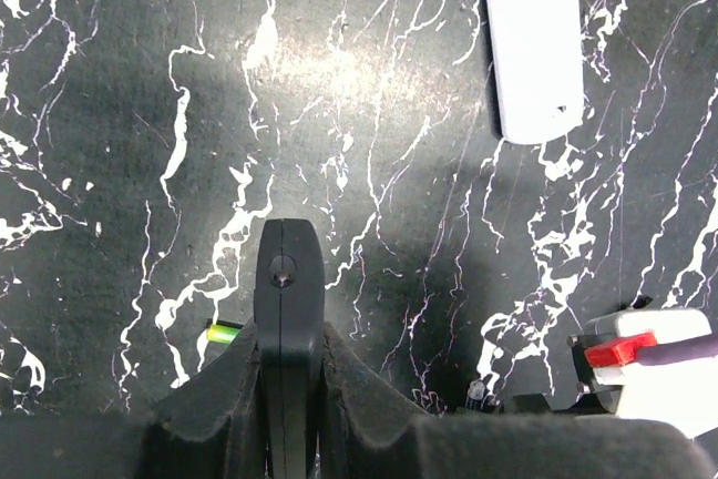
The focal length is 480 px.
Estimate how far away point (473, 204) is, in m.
0.29
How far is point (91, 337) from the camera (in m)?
0.29
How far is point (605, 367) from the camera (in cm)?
18.8
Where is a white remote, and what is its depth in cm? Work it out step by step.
Position in the image: (532, 24)
Endpoints: (496, 72), (582, 68)
Span in pixels = √((582 − 496)² + (72 − 68)²) = 86 px
True span ≈ 4.5 cm
Depth = focal length × true span ÷ span in pixels = 480 × 4.5 ÷ 86 = 25.1 cm
